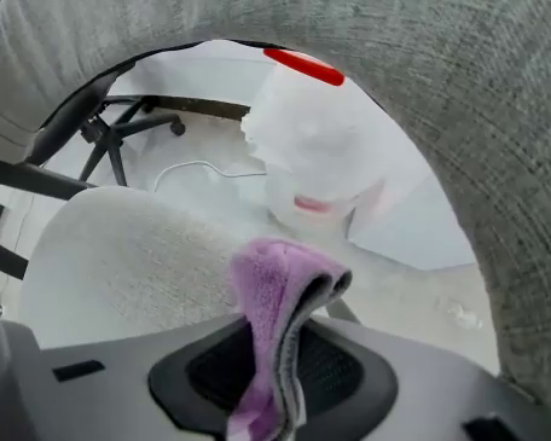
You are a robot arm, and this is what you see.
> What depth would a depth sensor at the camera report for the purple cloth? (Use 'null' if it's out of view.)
Looks like 89 millimetres.
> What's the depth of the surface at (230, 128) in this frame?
About 812 millimetres from the camera.
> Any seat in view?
Yes.
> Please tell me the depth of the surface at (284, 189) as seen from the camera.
I'd estimate 392 millimetres.
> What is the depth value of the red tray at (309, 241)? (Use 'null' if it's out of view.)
null
